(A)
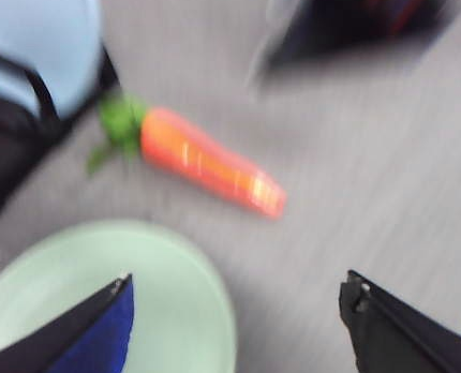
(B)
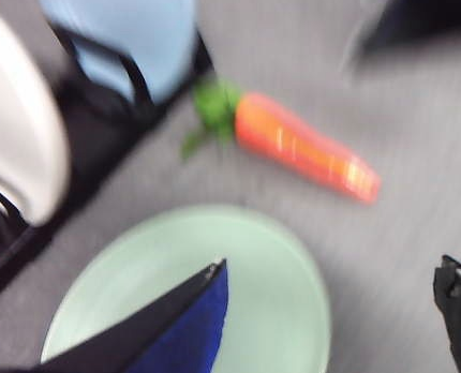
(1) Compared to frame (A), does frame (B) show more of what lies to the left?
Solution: Yes
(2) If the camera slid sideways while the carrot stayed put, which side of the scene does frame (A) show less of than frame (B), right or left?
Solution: Left
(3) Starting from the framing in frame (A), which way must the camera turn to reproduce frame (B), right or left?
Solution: Left
